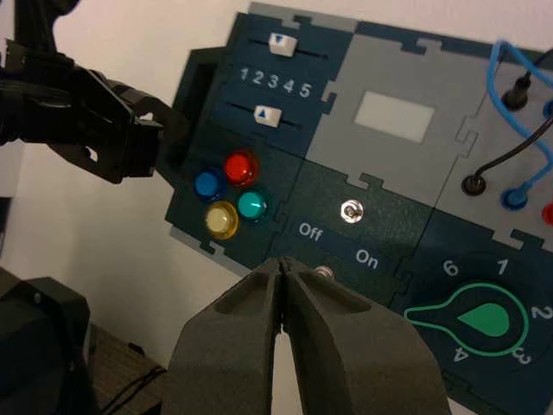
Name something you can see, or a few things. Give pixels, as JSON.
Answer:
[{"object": "bottom switch", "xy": [321, 273]}]

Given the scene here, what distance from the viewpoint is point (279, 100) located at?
303 mm

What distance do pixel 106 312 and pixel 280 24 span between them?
0.421 m

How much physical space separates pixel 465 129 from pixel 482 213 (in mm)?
55

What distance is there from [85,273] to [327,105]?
42.5cm

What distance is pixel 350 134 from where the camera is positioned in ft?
0.903

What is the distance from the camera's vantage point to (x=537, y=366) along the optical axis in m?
0.218

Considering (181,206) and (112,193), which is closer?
(181,206)

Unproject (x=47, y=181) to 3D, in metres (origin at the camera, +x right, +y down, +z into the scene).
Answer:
(-0.359, -0.041, 0.557)

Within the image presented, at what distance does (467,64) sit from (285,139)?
0.135 meters

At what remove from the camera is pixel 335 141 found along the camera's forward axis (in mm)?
280

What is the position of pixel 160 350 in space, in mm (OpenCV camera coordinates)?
(-143, 177, 444)

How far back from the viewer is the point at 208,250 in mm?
321

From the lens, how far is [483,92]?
24.1 centimetres

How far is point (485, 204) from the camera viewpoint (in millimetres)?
234

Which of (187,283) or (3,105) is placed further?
(187,283)

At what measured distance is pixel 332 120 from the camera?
282 mm

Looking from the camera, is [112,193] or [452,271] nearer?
[452,271]
